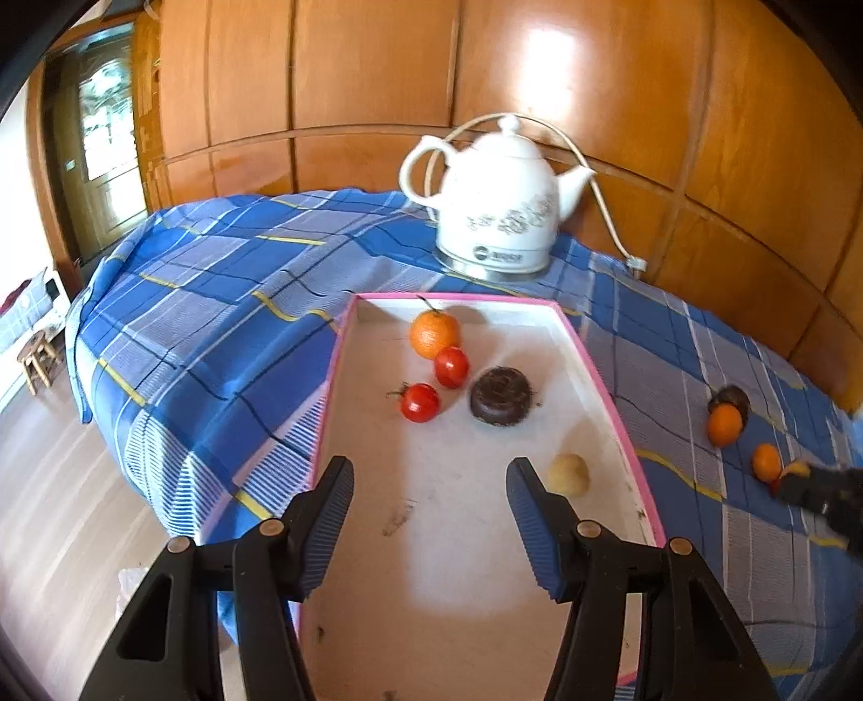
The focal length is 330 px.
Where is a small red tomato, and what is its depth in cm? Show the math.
Position in the image: (451, 363)
Opposite edges: (451, 346), (451, 388)
Apparent span = 388 - 346 = 42 px
Physical span ≈ 3.0 cm
Distance from the camera = focal length * physical span / apparent span = 330 * 3.0 / 42 = 23.6 cm
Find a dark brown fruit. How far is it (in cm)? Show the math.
Position in the image: (501, 395)
Opposite edges: (470, 393), (531, 399)
Apparent span = sqrt((531 - 470)^2 + (399 - 393)^2) = 61 px
Physical span ≈ 4.0 cm
Distance from the camera = focal length * physical span / apparent span = 330 * 4.0 / 61 = 21.6 cm
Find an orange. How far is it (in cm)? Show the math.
Position in the image: (436, 329)
Opposite edges: (410, 344), (456, 321)
Apparent span = sqrt((456 - 410)^2 + (344 - 321)^2) = 51 px
Physical span ≈ 3.9 cm
Distance from the camera = focal length * physical span / apparent span = 330 * 3.9 / 51 = 25.2 cm
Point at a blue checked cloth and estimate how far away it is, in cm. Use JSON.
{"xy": [229, 324], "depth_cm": 26.4}
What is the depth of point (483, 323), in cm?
30.1
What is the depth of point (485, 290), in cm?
35.0
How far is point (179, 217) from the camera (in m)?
0.511
